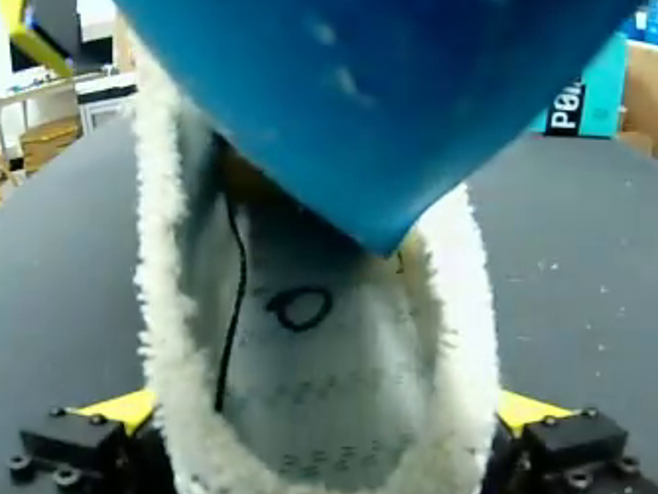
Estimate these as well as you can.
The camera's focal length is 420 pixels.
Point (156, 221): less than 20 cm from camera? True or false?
true
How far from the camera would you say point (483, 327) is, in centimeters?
8.0 cm, roughly.
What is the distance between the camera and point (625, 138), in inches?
59.6 in from the camera.
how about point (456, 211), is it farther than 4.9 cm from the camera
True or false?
true
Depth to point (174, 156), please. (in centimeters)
9.8 cm, roughly.
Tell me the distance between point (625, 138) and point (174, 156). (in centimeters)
Approximately 206.0 cm.
